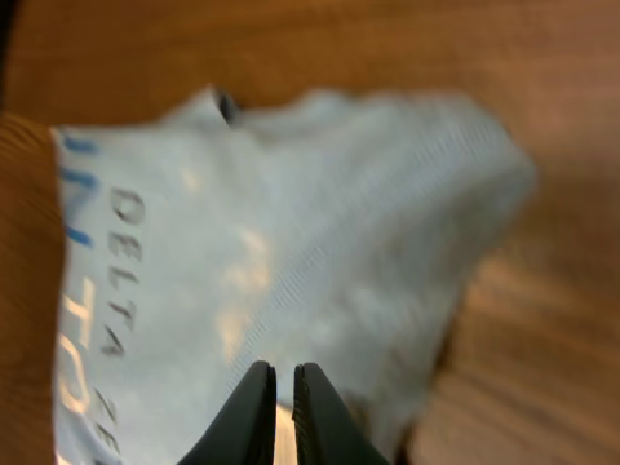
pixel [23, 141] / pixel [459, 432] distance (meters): 0.318
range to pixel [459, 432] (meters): 0.141
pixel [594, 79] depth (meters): 0.122
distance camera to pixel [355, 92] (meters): 0.157
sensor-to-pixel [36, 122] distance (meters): 0.274
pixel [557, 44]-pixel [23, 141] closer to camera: pixel [557, 44]
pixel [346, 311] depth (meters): 0.131
